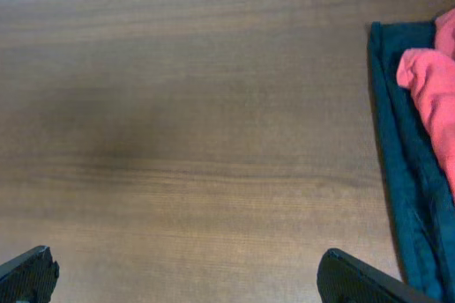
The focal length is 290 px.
- fingertip-to-dark navy garment @ <434, 247> lateral offset: right 0.259 metres
- forward reach from the jaw tips to the dark navy garment @ <434, 247>: 0.162 metres
